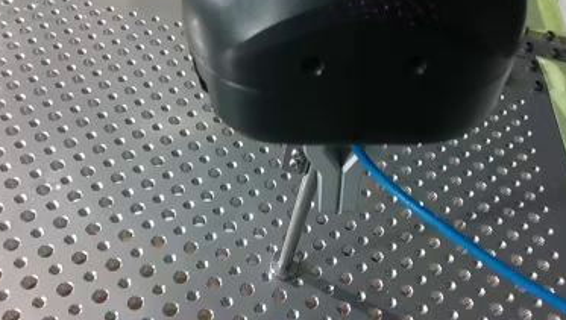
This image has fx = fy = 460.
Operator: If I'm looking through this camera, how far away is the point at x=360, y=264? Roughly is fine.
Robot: 30cm
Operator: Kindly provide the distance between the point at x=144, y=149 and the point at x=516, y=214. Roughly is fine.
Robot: 28cm
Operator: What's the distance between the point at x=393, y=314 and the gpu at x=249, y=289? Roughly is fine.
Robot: I'd need a view that shows the gpu, and this one doesn't.
